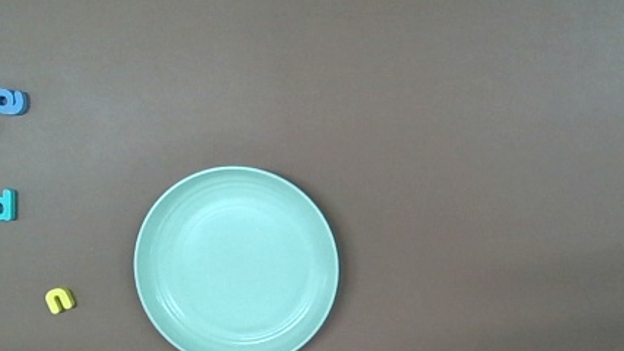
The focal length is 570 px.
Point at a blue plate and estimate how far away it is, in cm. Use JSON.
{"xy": [237, 261], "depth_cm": 56.6}
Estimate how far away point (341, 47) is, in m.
0.540
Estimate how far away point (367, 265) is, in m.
0.568
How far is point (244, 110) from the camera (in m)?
0.550
